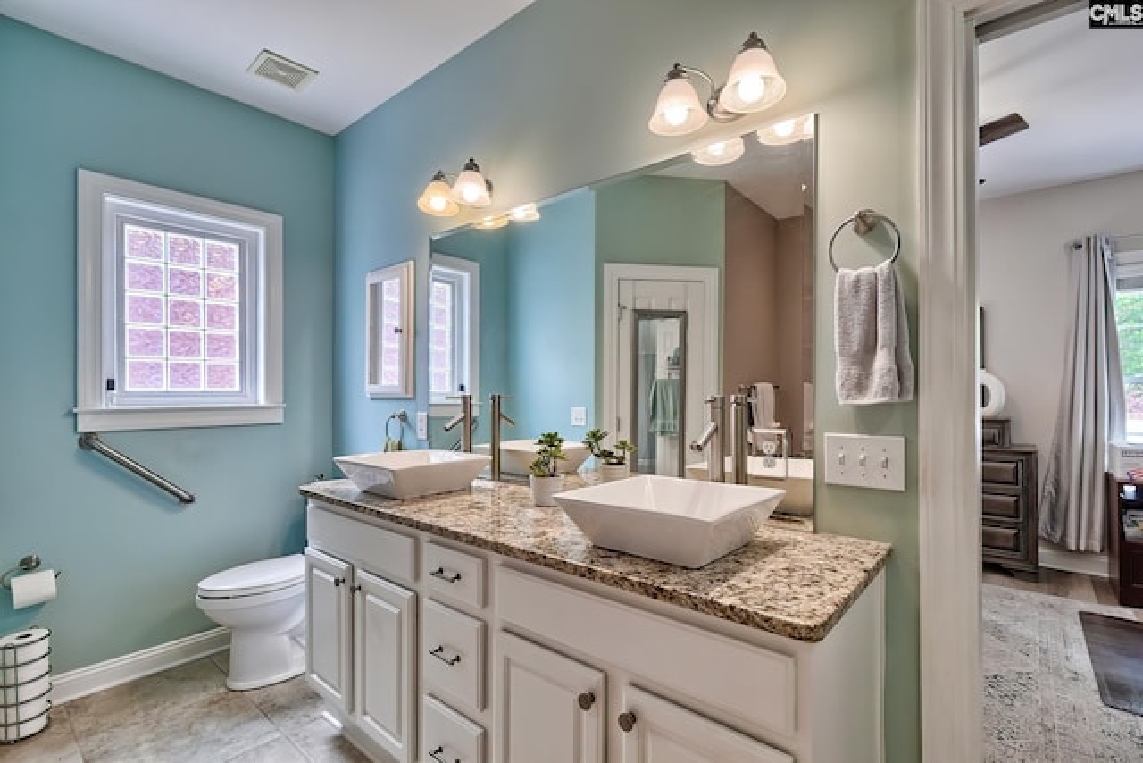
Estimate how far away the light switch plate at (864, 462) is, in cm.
125.3
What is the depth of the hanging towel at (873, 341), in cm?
120.5
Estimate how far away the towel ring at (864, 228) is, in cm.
125.8
